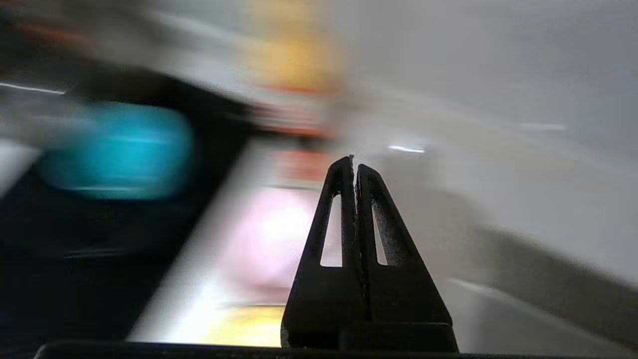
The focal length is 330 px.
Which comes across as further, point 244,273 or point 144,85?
point 144,85

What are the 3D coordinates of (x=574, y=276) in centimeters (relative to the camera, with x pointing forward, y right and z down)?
(34.4, 27.2, 9.9)

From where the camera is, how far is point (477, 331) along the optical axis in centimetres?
32.5

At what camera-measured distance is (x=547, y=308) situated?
1.096 feet

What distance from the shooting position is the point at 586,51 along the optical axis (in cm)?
28.7

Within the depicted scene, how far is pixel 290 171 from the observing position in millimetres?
404

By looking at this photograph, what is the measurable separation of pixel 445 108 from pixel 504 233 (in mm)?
166

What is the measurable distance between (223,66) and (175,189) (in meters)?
0.195

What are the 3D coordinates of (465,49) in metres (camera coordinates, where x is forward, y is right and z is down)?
(0.341, 0.153, -0.142)

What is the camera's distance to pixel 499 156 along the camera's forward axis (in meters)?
0.399

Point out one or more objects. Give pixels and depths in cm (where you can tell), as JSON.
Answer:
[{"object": "light blue bowl", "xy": [117, 149]}, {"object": "pink bowl", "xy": [269, 234], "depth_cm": 37.6}]

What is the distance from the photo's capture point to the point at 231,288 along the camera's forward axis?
0.354 m

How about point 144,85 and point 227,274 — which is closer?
point 227,274

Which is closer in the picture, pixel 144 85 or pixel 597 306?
pixel 597 306

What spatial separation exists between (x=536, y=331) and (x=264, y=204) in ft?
1.045

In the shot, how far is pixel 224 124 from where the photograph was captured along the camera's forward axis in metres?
0.429

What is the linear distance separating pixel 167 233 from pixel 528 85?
16.99 inches

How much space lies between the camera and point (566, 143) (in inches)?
14.60
